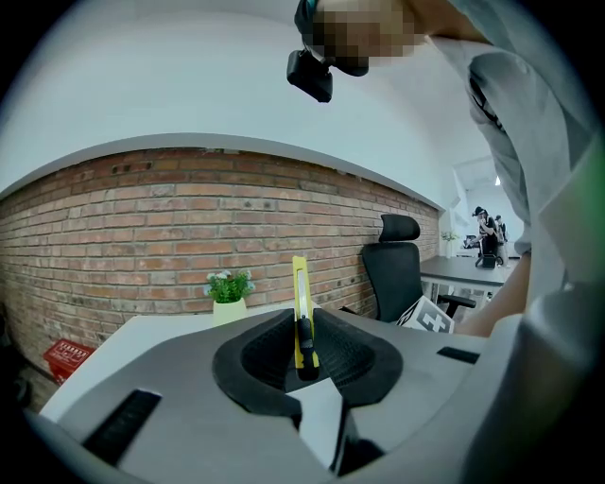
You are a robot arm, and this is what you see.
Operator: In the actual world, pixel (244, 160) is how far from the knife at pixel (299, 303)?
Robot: Close to 68.7 cm.
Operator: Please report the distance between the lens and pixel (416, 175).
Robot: Somewhere near 114.4 cm.
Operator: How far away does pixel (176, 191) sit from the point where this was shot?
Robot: Its depth is about 45.5 cm.
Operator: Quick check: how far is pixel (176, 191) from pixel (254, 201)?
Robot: About 34.5 cm apart.
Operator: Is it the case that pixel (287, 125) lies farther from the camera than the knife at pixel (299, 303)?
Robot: yep
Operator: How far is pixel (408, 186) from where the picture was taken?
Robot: 102.5 cm from the camera.
